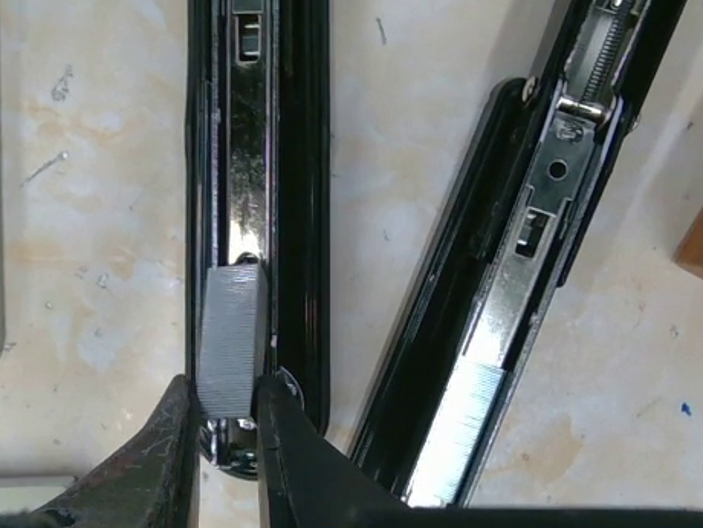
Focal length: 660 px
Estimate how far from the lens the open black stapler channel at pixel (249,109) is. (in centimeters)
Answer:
about 15.6cm
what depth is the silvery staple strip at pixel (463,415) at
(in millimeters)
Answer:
about 163mm
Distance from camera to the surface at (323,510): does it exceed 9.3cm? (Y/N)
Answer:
N
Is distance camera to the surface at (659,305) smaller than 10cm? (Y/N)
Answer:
N
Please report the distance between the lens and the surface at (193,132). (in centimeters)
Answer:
about 17.5cm
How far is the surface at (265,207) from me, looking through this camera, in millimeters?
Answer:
about 158mm
